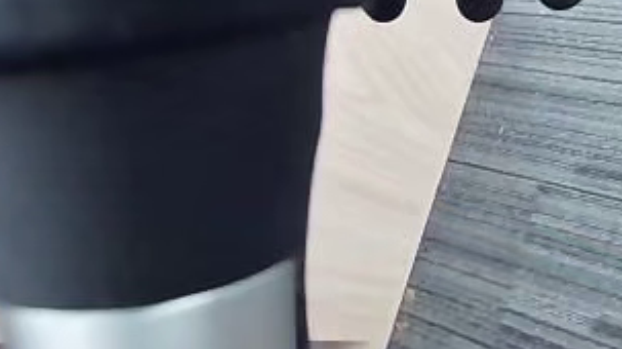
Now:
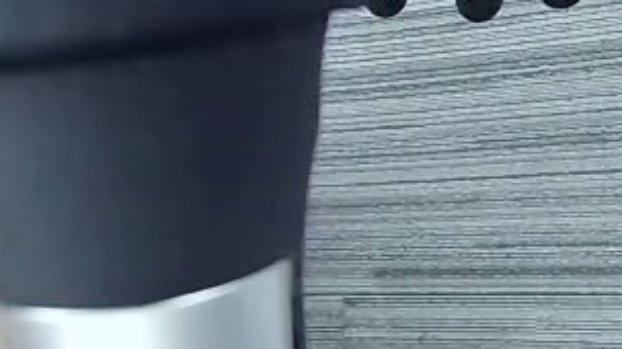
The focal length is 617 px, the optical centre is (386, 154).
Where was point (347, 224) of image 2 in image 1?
[559, 114]
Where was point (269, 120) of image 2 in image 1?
on the gripper
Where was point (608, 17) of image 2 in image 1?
out of view
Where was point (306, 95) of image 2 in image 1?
on the gripper
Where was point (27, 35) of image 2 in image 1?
on the gripper
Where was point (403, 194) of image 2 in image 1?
out of view
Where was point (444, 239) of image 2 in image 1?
out of view
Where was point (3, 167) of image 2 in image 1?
on the gripper
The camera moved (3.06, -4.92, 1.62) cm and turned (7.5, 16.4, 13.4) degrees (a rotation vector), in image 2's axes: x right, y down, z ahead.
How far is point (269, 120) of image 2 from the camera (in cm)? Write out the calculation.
Match in image 1: it moves with the camera, so can't triangulate
Depth ≈ 6.2 cm
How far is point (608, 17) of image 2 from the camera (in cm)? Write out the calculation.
Match in image 1: out of view, so can't triangulate
Depth ≈ 65.3 cm
